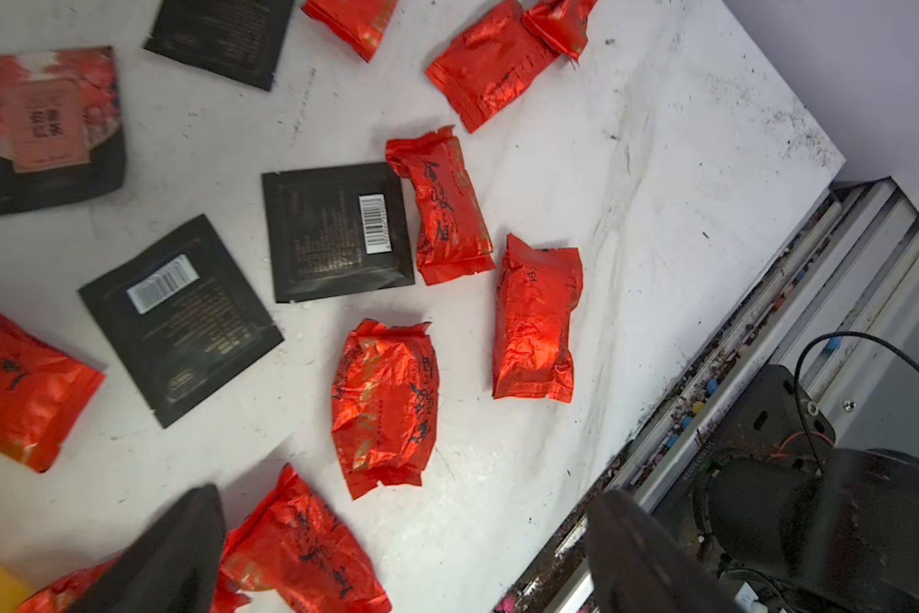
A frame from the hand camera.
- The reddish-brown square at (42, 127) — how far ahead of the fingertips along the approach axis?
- Approx. 0.210 m.
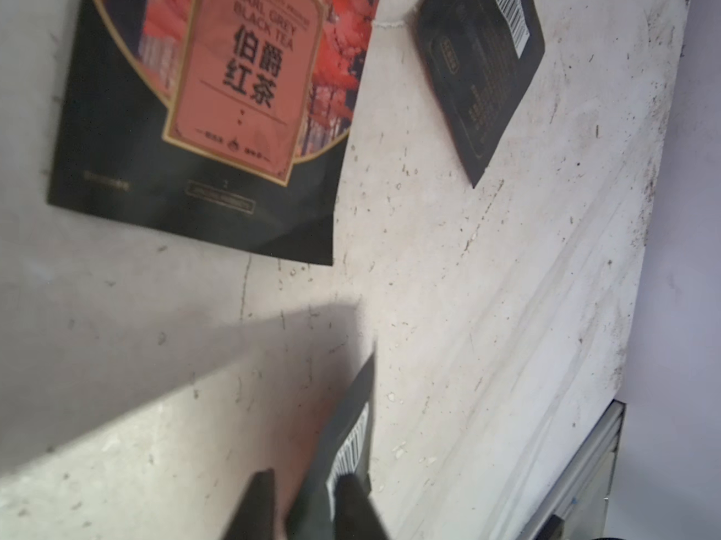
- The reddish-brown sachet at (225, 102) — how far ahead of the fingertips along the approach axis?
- Approx. 0.046 m.
